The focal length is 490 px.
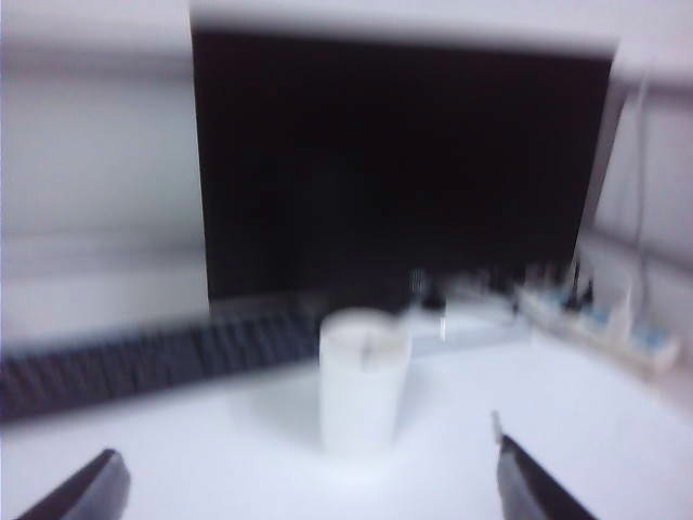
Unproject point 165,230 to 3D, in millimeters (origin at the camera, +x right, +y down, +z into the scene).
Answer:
(-267, -44, 690)

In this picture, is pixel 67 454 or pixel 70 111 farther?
pixel 70 111

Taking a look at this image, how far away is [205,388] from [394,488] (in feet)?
0.789

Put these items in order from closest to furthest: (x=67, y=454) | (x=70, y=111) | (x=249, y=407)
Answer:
(x=67, y=454)
(x=249, y=407)
(x=70, y=111)

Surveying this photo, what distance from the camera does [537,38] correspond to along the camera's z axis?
59.3cm

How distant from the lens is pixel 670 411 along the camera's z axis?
581 mm

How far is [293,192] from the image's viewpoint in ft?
1.810

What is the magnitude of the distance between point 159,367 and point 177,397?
3.8 cm

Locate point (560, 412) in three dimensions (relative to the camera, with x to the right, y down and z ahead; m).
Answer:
(0.235, 0.173, 0.567)

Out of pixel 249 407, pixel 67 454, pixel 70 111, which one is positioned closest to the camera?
pixel 67 454

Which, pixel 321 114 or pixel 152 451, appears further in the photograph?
pixel 321 114

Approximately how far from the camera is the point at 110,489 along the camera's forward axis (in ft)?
0.309

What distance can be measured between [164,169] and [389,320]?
14.59 inches

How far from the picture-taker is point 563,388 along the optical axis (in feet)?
1.997

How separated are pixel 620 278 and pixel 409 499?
664mm

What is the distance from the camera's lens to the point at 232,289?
0.571 meters

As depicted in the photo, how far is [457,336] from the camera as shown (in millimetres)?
705

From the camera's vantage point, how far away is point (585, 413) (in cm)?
56.8

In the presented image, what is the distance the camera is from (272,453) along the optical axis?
475mm

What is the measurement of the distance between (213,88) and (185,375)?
0.302 metres

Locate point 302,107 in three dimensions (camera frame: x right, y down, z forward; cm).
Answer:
(-5.6, -16.2, 51.9)

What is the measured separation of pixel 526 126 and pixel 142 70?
1.587 feet

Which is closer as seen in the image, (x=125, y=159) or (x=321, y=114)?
(x=321, y=114)
